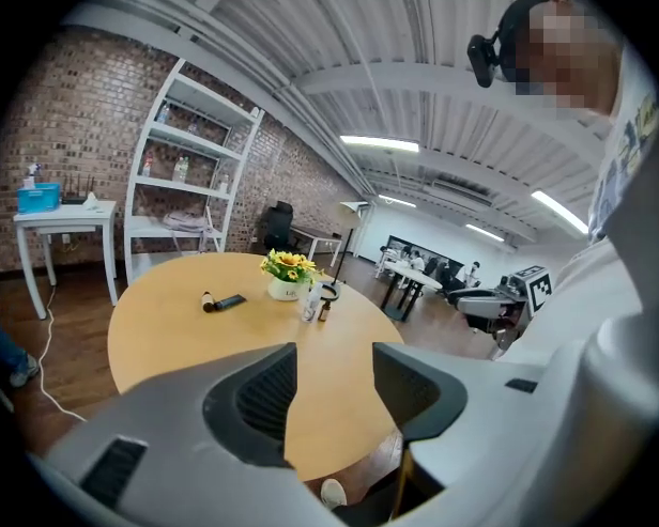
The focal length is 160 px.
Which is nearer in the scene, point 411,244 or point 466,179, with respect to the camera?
point 466,179

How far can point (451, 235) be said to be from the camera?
439.4cm

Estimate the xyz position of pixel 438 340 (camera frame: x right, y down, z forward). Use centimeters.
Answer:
(164.7, 119.2, 204.7)

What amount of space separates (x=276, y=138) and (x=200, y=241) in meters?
1.97

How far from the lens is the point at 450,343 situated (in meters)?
2.04

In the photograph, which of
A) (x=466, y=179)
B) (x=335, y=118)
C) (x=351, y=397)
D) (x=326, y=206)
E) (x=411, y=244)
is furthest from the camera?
(x=411, y=244)

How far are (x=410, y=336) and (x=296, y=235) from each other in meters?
2.90

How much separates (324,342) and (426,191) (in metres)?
4.66

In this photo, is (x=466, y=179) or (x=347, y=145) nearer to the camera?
(x=466, y=179)

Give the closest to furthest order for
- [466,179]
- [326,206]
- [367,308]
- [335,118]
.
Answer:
[367,308] < [466,179] < [335,118] < [326,206]

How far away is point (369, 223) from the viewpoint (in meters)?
5.63

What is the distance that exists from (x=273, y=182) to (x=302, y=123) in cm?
123.2

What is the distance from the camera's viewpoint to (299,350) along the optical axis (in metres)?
0.40

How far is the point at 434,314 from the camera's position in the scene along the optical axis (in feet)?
9.90

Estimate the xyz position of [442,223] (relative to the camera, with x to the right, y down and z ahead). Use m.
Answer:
(3.656, -1.278, 4.492)

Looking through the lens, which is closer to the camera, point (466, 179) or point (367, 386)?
point (367, 386)

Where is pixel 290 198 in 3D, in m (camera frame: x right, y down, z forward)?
(-0.774, -1.283, 3.001)

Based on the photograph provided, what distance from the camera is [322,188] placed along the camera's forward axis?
145.01 inches

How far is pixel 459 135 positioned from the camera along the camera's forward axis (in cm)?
154.6

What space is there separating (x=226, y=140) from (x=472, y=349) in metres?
4.81

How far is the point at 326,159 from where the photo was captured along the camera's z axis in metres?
3.28

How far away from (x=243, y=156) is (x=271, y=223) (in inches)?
46.80

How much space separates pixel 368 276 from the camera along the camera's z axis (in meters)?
4.33
